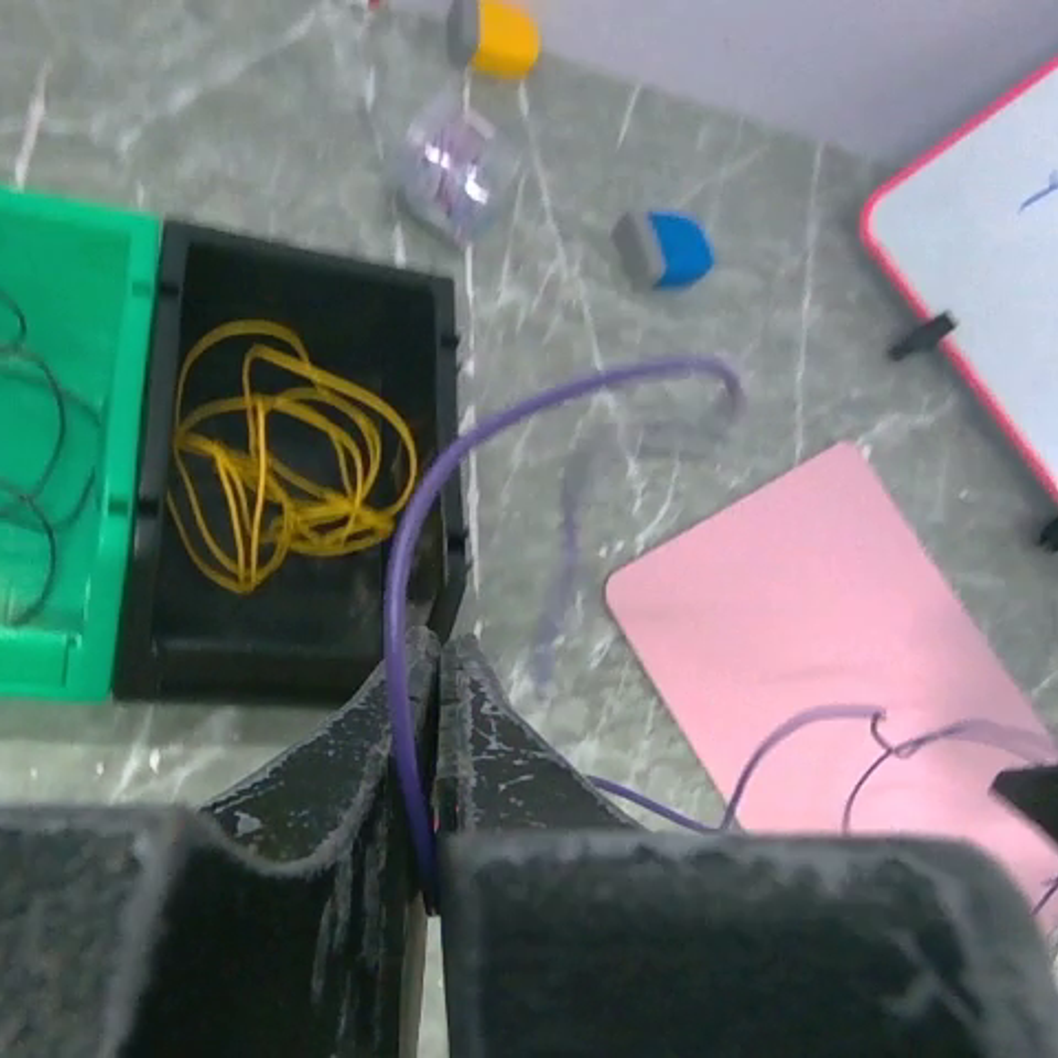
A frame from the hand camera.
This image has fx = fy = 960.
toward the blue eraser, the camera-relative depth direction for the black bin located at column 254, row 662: farther
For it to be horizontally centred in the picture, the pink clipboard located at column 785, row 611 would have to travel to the left.
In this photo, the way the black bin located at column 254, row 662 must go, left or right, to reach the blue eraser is right.
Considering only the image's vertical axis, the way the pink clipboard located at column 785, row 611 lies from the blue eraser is down.
